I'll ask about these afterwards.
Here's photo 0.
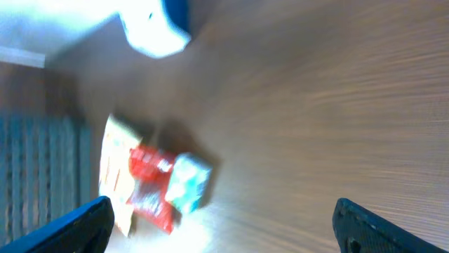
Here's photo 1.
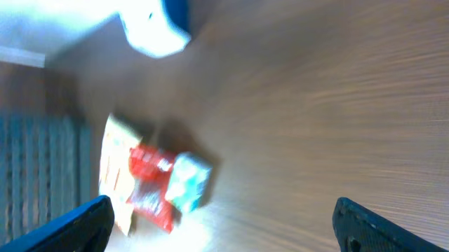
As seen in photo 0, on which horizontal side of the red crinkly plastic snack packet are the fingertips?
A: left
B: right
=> B
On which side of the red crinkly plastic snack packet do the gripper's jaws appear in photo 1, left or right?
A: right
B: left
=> A
